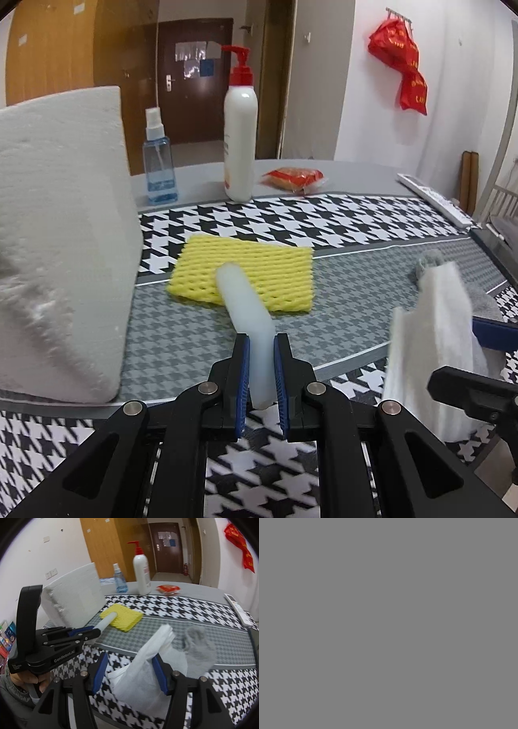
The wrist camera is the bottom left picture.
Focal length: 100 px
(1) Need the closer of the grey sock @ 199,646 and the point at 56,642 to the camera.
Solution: The point at 56,642
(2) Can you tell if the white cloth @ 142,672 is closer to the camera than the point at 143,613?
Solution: Yes
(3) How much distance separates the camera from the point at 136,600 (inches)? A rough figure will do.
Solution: 13 inches
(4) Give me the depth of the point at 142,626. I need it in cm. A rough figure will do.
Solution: 23 centimetres
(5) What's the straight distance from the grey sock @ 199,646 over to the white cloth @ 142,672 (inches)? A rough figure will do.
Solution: 5 inches
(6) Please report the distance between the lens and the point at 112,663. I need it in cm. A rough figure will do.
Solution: 17 centimetres
